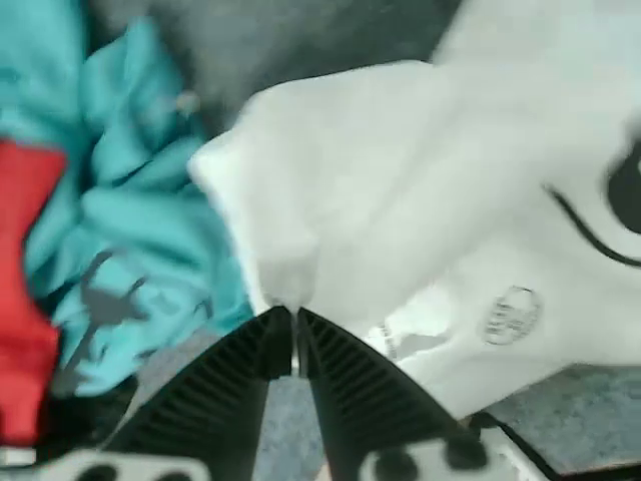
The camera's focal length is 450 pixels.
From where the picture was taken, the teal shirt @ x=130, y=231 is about 16.6 cm away.
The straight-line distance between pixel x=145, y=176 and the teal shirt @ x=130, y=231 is 2.1 cm.
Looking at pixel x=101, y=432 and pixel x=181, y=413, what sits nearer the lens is pixel x=181, y=413.
